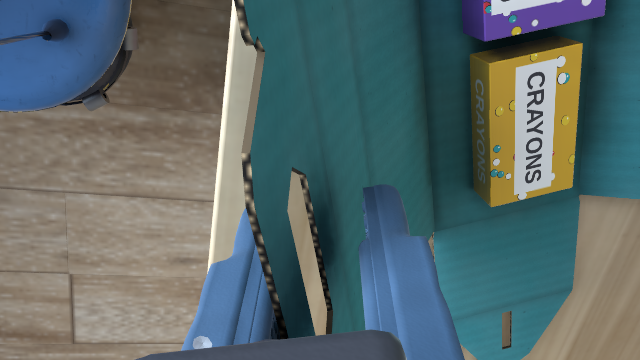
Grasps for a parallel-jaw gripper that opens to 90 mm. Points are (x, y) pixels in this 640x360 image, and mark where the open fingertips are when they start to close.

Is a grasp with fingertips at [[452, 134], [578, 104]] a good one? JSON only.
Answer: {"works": true}

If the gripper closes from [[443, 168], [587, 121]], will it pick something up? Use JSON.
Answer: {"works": true}

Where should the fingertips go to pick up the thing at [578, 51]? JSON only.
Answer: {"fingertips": [[440, 142], [589, 92]]}

